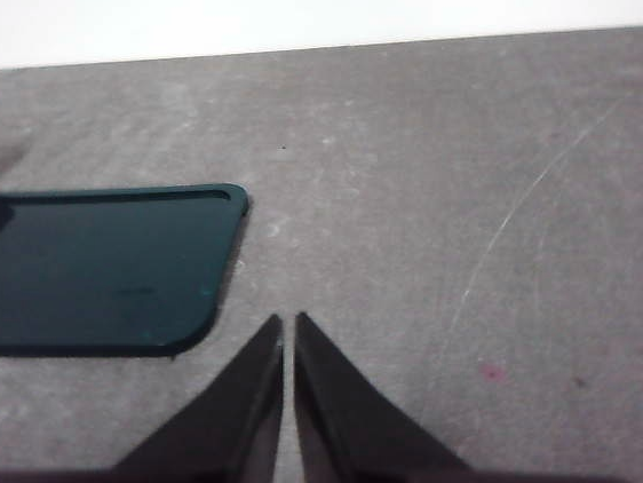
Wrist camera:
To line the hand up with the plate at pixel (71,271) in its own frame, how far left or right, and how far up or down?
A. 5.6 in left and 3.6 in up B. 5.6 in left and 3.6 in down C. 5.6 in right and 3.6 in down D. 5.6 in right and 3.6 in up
B. 5.6 in left and 3.6 in down

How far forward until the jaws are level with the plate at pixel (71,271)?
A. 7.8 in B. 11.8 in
A. 7.8 in

